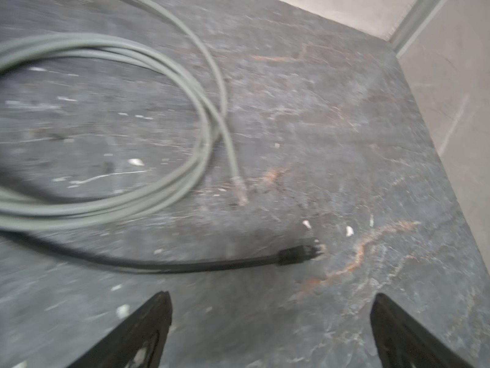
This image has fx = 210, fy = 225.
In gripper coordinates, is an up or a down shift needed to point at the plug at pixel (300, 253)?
down
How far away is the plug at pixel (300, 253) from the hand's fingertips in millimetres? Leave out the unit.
86
